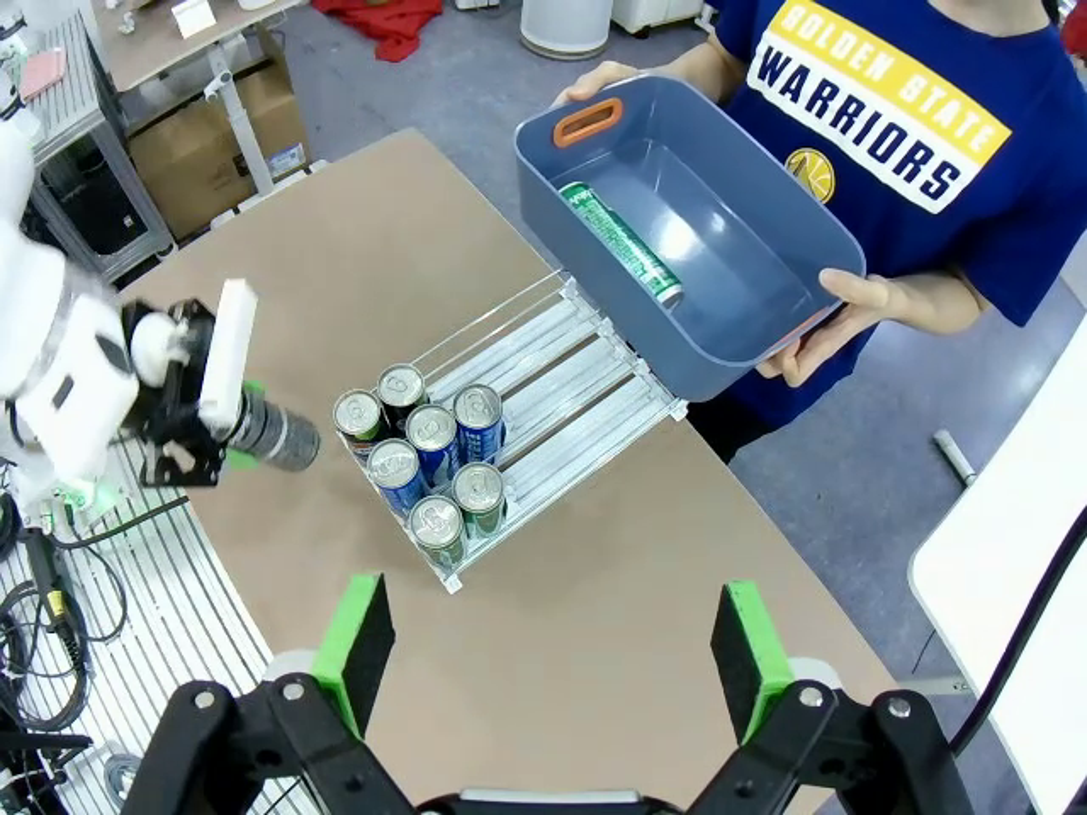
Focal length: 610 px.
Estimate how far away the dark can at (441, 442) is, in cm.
61.0
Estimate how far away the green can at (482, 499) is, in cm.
59.6
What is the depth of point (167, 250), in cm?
177.8
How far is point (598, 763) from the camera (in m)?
0.62
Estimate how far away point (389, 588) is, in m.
0.68
